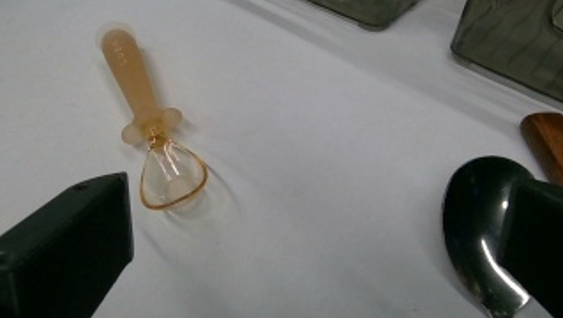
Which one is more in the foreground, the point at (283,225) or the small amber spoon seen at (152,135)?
the point at (283,225)
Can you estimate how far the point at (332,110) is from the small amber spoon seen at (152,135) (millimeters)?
around 82 millimeters
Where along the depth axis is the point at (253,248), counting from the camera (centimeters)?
around 13.7 centimeters
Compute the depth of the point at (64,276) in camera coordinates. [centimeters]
around 6.2 centimeters
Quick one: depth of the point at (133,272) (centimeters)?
around 13.3 centimeters
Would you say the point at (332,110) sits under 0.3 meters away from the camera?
yes
